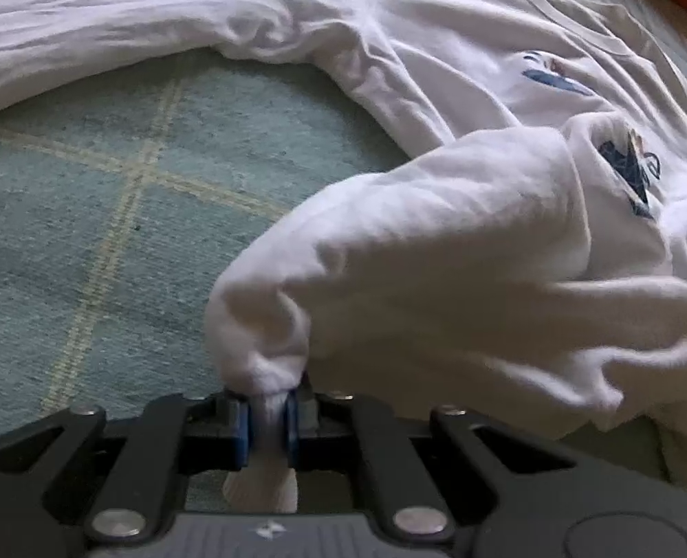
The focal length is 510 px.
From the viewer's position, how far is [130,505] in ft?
0.20

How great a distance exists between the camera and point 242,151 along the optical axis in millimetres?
190

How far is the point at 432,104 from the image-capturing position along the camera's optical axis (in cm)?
23.2

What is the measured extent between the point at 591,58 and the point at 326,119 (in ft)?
0.77

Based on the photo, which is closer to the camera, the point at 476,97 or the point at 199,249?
the point at 199,249

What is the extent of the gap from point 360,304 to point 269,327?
0.102 feet

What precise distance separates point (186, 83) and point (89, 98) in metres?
0.04

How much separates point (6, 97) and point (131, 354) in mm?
110

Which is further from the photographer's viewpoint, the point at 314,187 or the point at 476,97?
the point at 476,97

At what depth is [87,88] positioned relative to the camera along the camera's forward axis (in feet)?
0.56

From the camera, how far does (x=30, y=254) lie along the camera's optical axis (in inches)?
5.82

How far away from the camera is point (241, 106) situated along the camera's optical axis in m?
0.20

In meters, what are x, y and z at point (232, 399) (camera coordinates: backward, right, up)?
(-0.106, -0.023, -0.026)

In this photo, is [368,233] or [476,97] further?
[476,97]

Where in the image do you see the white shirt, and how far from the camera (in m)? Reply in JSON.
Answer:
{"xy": [344, 15], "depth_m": 0.226}

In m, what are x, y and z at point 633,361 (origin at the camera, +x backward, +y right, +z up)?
(-0.178, 0.115, -0.033)

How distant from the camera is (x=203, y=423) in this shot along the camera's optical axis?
97 millimetres

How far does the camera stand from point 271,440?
11.6 centimetres
